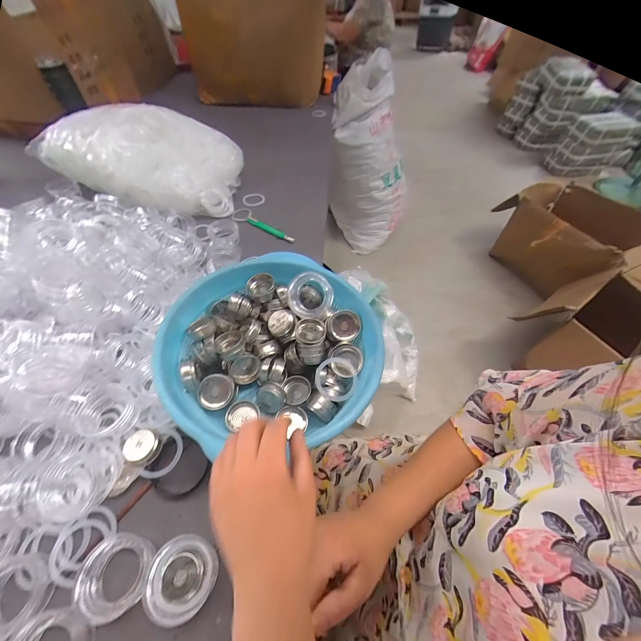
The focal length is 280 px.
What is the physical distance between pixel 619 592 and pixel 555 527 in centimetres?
4.1

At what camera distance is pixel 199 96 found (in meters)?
1.18

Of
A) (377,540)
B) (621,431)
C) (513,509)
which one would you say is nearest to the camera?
(621,431)

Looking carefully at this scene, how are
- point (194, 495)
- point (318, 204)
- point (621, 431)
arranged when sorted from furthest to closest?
point (318, 204)
point (194, 495)
point (621, 431)

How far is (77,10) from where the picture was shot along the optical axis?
85.9 cm

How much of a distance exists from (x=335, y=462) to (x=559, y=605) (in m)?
0.36

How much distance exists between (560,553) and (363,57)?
8.521ft

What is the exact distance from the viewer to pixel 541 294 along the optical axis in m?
1.36

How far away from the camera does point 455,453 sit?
318 millimetres

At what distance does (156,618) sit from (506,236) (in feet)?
6.08

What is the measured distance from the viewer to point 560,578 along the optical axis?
0.568 feet

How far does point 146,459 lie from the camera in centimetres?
35.8

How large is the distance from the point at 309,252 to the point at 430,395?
1111mm

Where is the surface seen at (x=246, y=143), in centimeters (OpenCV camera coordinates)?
(-34.3, -81.6, 130.5)

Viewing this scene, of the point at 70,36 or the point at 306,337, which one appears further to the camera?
the point at 70,36

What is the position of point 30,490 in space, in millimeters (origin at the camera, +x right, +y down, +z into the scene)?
(-324, 191, 316)

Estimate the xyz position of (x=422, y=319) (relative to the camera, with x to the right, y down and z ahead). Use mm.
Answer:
(491, -6, 1360)

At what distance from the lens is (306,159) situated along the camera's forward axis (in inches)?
52.38

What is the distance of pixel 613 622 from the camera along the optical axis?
0.15 meters

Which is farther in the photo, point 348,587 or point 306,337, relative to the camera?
point 306,337

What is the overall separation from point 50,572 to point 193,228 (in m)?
0.62

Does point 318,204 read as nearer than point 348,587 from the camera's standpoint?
No

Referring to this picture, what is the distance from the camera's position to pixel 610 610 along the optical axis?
0.15 meters
